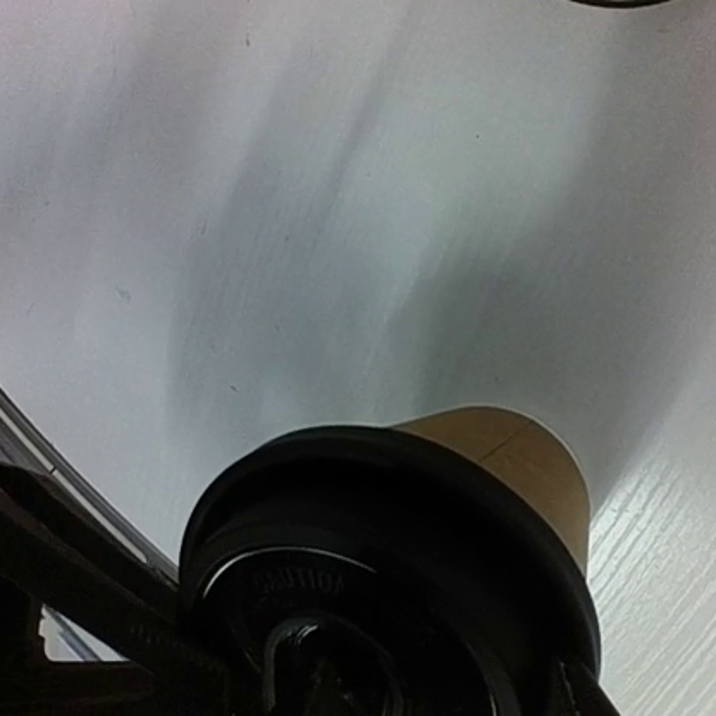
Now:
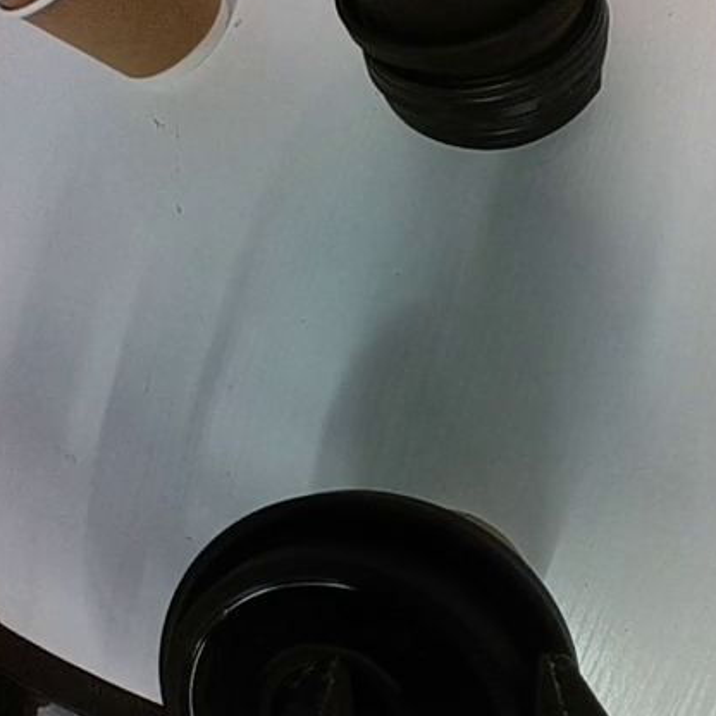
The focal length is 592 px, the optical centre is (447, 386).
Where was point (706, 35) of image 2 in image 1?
out of view
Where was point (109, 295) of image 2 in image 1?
[179, 137]
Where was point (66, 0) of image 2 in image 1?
out of view
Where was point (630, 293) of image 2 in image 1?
out of view
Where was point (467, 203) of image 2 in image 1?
[573, 66]
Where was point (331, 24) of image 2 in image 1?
out of view
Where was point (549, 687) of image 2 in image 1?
on the gripper
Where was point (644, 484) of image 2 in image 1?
out of view
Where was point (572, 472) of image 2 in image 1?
[650, 386]
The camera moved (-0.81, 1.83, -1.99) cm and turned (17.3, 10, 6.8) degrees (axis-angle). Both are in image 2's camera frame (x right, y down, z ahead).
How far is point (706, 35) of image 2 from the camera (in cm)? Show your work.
In image 1: out of view, so can't triangulate
Depth ≈ 19.4 cm
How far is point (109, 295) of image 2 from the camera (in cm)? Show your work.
In image 1: (179, 137)
Lens distortion: too large to triangulate
Depth ≈ 23.6 cm
